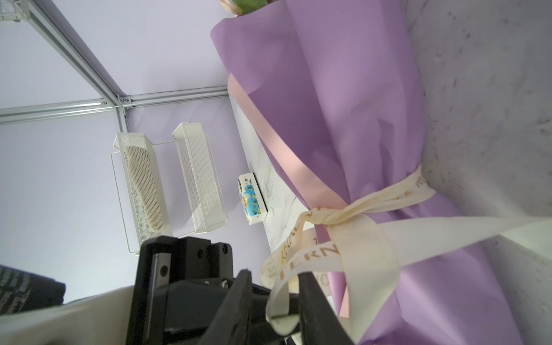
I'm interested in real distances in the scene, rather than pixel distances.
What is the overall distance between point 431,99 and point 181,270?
202 millimetres

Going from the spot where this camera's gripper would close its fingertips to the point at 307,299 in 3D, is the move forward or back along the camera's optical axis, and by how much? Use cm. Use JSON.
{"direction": "back", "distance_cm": 2.2}

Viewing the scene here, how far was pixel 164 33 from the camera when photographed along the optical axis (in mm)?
496

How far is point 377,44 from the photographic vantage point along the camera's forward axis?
107mm

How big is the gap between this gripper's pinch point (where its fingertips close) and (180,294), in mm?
51

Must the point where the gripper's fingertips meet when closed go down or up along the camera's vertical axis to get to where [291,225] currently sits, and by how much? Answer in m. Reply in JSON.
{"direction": "down", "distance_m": 0.072}

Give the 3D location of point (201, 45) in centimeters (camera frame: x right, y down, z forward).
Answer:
(-20.5, -33.2, 56.4)

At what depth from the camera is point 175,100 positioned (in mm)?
744

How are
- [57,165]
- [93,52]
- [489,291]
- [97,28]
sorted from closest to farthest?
1. [489,291]
2. [97,28]
3. [93,52]
4. [57,165]

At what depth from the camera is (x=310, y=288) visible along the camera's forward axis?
77 millimetres

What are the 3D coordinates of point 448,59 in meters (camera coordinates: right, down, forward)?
(0.108, -0.062, 0.118)

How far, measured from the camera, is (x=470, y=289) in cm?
10.3

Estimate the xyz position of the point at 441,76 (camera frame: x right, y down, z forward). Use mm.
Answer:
(108, -54, 123)

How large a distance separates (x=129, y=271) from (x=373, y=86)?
0.805 metres

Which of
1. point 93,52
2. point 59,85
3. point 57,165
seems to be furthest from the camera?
point 57,165

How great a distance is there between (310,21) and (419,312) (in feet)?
0.576

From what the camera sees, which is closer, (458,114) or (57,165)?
(458,114)

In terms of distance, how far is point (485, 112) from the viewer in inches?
4.27

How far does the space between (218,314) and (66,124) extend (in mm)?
891

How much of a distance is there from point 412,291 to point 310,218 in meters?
0.067

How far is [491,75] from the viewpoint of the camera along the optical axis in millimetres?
103

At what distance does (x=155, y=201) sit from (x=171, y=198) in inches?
4.97

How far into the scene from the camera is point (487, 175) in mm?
113

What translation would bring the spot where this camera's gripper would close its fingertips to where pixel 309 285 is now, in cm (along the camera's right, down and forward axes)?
(1.6, -0.6, -1.6)

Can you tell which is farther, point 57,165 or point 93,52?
point 57,165

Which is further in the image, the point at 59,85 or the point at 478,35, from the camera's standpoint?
the point at 59,85

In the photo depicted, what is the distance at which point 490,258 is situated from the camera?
12.1 cm
